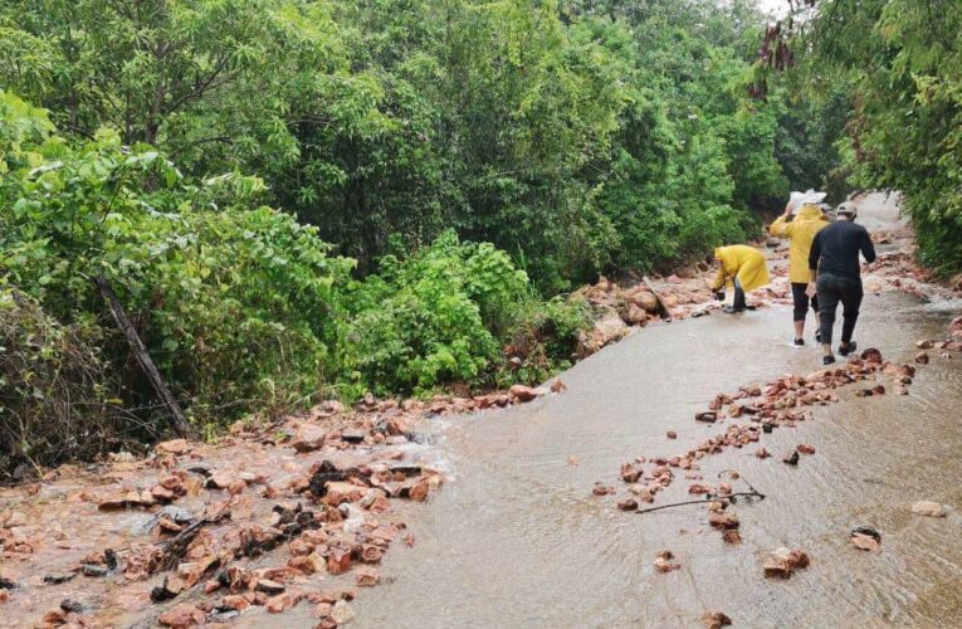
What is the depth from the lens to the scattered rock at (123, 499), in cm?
441.4
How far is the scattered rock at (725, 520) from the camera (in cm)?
373.4
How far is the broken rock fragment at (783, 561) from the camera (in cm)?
323.4
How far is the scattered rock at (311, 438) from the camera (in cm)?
569.3
